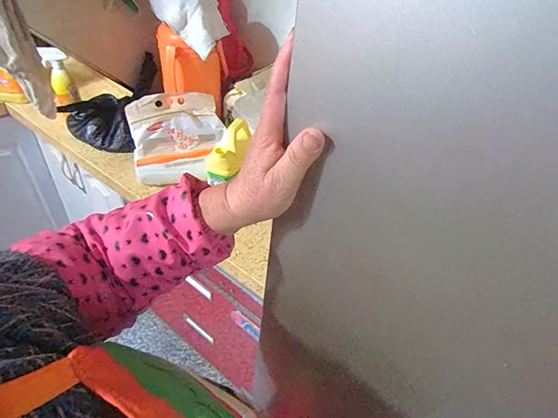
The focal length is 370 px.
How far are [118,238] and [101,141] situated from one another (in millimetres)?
893

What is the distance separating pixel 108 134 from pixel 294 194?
3.279ft

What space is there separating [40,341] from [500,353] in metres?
0.718

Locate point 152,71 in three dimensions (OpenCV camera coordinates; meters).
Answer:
(-0.430, -0.469, 1.251)

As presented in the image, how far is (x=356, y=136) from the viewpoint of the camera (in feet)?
2.213

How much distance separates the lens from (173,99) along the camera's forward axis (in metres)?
1.075

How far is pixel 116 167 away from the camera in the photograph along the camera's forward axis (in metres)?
1.129

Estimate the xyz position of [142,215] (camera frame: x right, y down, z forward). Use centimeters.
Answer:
(-13.8, 0.7, 37.1)

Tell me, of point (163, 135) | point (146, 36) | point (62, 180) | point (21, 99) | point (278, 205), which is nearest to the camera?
point (278, 205)

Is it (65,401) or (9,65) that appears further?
(9,65)

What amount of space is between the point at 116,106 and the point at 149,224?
38.13 inches

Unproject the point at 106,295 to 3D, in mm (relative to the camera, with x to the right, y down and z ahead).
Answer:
(-175, 88, 373)

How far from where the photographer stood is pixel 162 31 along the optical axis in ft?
3.522

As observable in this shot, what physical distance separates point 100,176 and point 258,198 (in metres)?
0.968

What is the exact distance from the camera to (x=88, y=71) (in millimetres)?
1696

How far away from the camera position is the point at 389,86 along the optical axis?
0.604 meters

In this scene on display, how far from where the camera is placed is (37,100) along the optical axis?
0.984 m

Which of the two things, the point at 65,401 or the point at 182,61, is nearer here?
the point at 65,401

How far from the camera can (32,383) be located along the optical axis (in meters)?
0.199

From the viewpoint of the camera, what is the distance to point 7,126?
1324 millimetres

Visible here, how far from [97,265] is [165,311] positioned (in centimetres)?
143.4

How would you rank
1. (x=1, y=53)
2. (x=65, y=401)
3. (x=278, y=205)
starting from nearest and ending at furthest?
(x=65, y=401) → (x=278, y=205) → (x=1, y=53)

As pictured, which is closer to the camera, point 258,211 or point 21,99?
point 258,211
